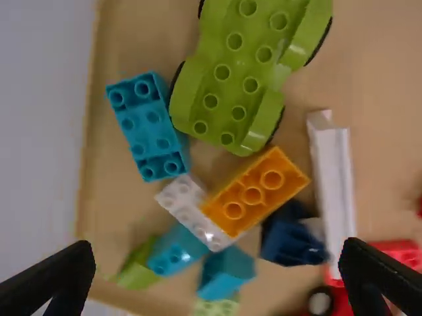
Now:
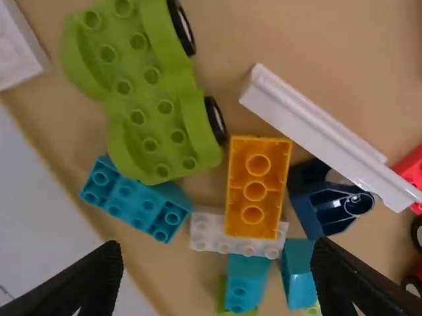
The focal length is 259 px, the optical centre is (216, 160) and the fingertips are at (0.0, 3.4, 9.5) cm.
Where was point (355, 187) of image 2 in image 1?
[320, 243]
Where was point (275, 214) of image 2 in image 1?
[249, 222]
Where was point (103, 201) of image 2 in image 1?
[122, 108]
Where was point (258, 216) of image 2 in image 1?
[235, 214]
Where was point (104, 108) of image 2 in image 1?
[202, 43]
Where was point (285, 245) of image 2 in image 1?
[228, 247]
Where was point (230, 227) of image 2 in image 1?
[209, 207]
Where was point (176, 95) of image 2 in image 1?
[266, 84]
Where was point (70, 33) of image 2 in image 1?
out of view
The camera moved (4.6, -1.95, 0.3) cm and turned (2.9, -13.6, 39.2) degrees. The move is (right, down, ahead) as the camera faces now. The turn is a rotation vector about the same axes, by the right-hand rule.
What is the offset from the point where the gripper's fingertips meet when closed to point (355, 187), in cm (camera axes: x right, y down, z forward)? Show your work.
Match in image 1: (320, 243)
Lens distortion: small
Corrected for the turn = (320, 243) rotated by (-2.9, 13.6, -39.2) degrees = (439, 149)
Shift in x = 439 - 355 = 84 px
Pixels from centre = 439 - 216 = 223 px
Depth = (focal length * move right - pixels from centre * move ahead) / shift = (259 * 4.6 - 223 * 0.3) / 84 = (1191.4 - 66.9) / 84 = 1124.5 / 84 = 13.4 cm
Right of the camera = (x - centre x) * depth / focal length = (355 - 216) * 13.4 / 259 = 7.2 cm
Down from the camera = (y - centre y) * depth / focal length = (187 - 160) * 13.4 / 259 = 1.4 cm
From the fingertips = (right, down, depth) - fingertips = (7.2, 1.4, 13.4) - (0.0, 3.4, 9.5) = (7.2, -2.0, 3.9) cm
Is that point where the fingertips would close? no
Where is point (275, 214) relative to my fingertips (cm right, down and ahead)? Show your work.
Match in image 1: (249, 222)
Lens distortion: small
Corrected for the turn = (249, 222) rotated by (-2.9, 13.6, -39.2) degrees = (351, 181)
Shift in x = 351 - 275 = 76 px
Pixels from centre = 351 - 216 = 135 px
Depth = (focal length * move right - pixels from centre * move ahead) / shift = (259 * 4.6 - 135 * 0.3) / 76 = (1191.4 - 40.5) / 76 = 1150.9 / 76 = 15.1 cm
Right of the camera = (x - centre x) * depth / focal length = (275 - 216) * 15.1 / 259 = 3.4 cm
Down from the camera = (y - centre y) * depth / focal length = (214 - 160) * 15.1 / 259 = 3.1 cm
From the fingertips = (right, down, depth) - fingertips = (3.4, 3.1, 15.1) - (0.0, 3.4, 9.5) = (3.4, -0.3, 5.6) cm
Is that point where the fingertips would close? no
